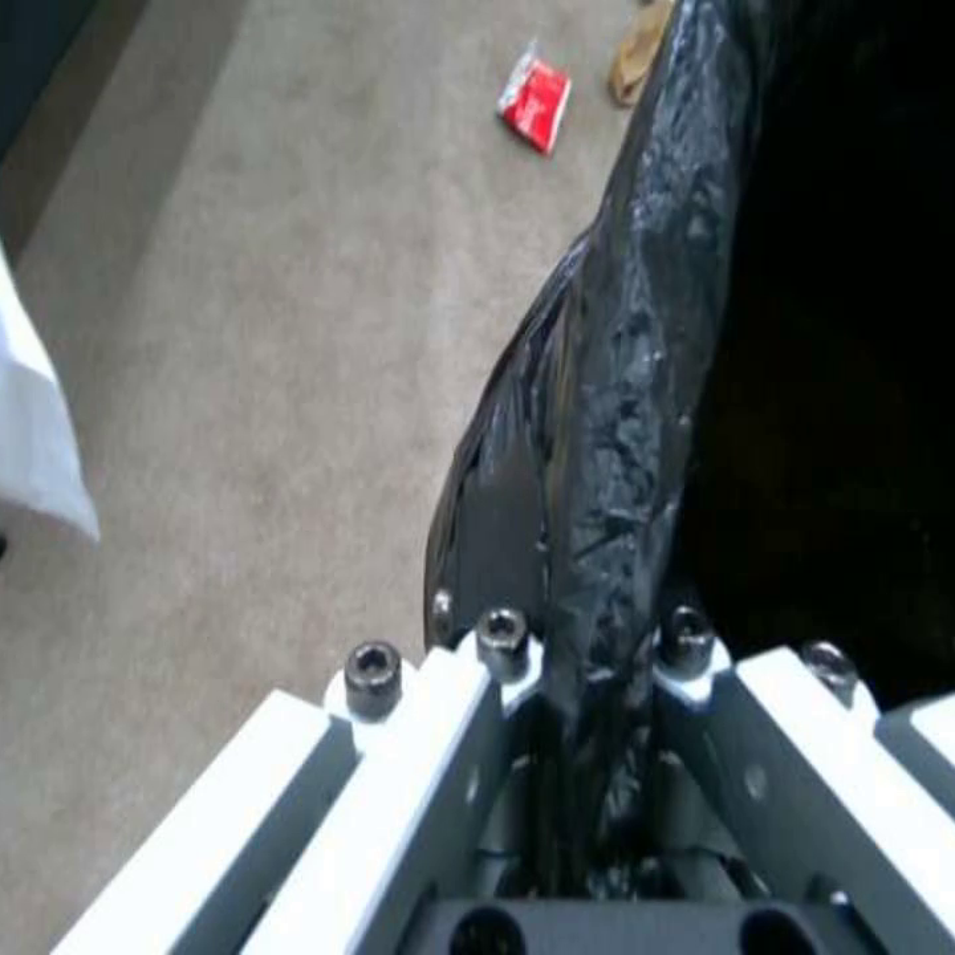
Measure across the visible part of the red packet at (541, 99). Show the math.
Real span ≈ 9.0 cm
Opposite edges: (507, 84), (564, 110)
Span in the image = √((564 − 507)² + (110 − 84)²) = 63 px
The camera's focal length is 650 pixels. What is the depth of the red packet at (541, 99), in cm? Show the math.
Depth = focal length × real span ÷ span in the image = 650 × 9.0 ÷ 63 = 92.9 cm
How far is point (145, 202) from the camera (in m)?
0.804
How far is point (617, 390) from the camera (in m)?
0.092
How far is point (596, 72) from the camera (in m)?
1.078
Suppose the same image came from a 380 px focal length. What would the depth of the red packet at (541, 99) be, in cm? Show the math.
Depth = focal length × real span ÷ span in the image = 380 × 9.0 ÷ 63 = 54.3 cm
